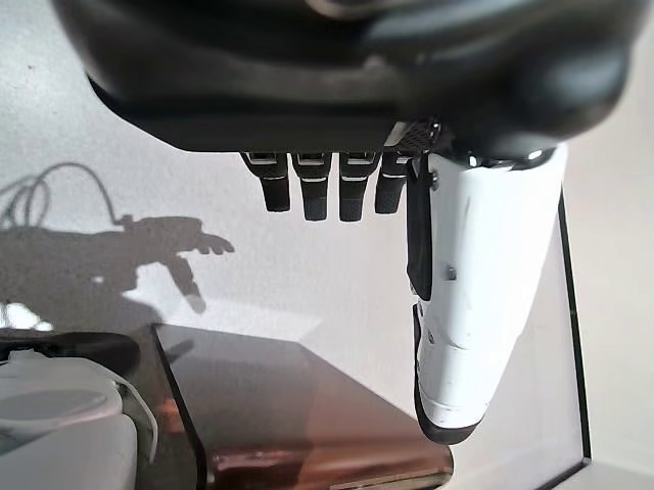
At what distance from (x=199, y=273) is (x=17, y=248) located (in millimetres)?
193

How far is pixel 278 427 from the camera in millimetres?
253

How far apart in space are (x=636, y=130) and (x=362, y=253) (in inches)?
45.25

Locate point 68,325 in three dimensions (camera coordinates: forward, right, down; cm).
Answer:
(38.4, -31.1, 10.0)

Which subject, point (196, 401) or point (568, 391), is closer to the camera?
point (196, 401)

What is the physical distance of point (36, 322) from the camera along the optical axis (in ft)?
1.207

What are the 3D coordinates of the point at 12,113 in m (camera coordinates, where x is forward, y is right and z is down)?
(0.375, -0.369, -0.144)

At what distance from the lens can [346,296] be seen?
23.17 inches

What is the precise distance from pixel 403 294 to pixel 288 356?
0.298 m

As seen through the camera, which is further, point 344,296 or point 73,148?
point 344,296

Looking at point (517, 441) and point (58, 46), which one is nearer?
point (58, 46)

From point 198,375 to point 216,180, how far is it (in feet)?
0.923

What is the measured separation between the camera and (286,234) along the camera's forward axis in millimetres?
538

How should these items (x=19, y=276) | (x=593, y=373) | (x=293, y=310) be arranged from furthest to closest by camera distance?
(x=593, y=373) → (x=293, y=310) → (x=19, y=276)

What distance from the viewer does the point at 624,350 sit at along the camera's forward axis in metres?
1.057

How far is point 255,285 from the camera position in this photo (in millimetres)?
501

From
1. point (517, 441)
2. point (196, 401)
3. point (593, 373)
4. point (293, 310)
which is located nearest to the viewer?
point (196, 401)

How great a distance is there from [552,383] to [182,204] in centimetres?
108.4

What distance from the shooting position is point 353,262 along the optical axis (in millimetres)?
608

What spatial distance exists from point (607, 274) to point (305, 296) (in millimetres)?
1137

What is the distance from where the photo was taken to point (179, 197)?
18.10 inches

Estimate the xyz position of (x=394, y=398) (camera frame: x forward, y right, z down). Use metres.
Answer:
(0.621, 0.110, 0.300)

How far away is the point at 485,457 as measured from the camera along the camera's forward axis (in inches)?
28.67
